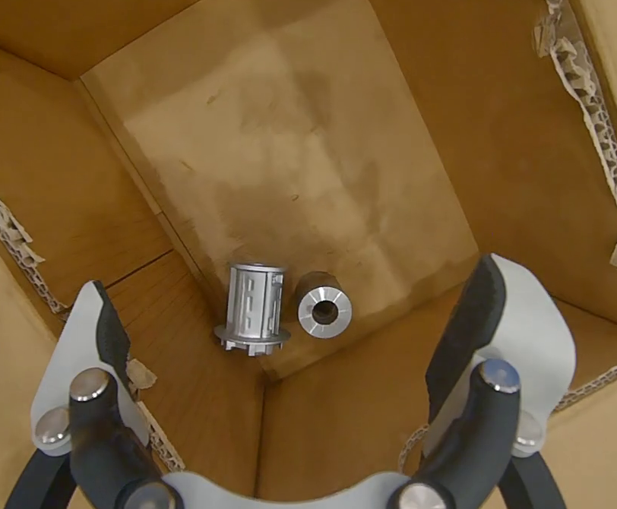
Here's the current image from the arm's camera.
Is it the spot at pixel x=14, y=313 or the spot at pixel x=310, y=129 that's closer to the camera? The spot at pixel x=14, y=313.
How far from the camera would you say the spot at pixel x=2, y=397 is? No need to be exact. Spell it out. Fourteen centimetres.
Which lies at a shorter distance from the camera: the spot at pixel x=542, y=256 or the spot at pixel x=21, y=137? The spot at pixel x=21, y=137.
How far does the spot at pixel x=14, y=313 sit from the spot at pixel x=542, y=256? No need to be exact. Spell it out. Twenty-seven centimetres.
